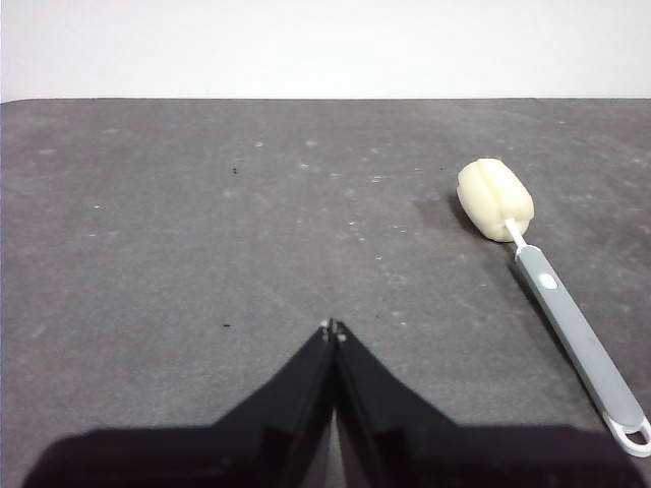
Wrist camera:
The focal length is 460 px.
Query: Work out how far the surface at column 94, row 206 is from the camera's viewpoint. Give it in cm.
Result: 41.8 centimeters
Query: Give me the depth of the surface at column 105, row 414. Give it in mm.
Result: 240 millimeters
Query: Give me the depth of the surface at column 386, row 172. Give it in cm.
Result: 51.8 centimeters
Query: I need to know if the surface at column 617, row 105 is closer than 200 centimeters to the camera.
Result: yes
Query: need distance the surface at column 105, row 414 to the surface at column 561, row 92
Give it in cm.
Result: 82.1 centimeters
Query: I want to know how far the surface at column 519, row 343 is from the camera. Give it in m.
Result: 0.300 meters
